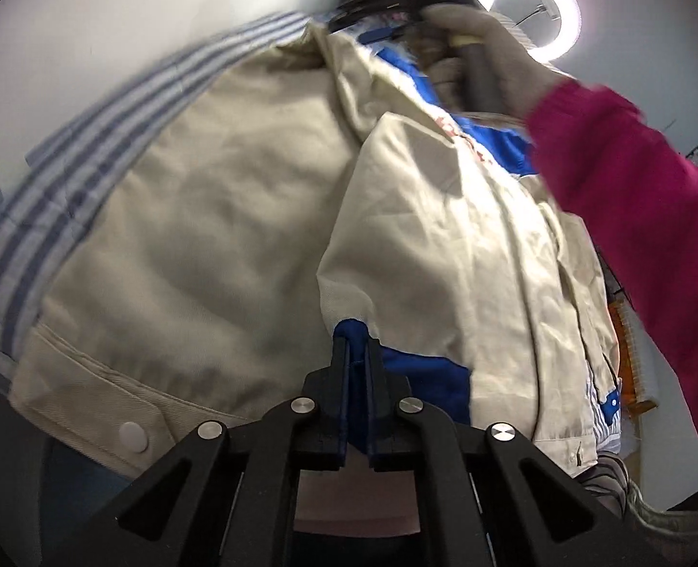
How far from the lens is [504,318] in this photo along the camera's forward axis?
262mm

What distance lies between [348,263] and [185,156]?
141 mm

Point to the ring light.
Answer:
(530, 16)

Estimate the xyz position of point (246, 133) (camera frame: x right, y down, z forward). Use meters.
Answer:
(-0.085, -0.123, 0.211)

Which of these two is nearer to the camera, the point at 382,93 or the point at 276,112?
the point at 276,112

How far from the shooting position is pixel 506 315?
26.6 centimetres

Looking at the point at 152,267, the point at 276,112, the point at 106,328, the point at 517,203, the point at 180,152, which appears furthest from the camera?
the point at 517,203

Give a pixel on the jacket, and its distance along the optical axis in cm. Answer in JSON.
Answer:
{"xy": [198, 236], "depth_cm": 15.9}

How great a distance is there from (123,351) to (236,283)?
0.075 metres

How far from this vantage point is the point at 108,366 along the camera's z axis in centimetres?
10.6

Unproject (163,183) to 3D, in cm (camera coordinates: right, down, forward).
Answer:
(-12.3, -6.4, 16.1)

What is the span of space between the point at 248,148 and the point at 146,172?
8.1cm

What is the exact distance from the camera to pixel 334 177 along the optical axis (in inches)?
9.17

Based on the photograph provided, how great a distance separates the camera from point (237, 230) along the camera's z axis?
173mm

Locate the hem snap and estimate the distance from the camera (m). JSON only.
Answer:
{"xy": [132, 433], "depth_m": 0.096}

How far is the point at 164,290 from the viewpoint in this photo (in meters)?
0.138

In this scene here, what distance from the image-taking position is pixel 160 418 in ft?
0.345

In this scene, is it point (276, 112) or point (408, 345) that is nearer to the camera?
point (408, 345)

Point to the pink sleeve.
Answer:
(644, 218)

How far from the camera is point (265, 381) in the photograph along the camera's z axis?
14.2 cm

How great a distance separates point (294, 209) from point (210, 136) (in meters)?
0.094
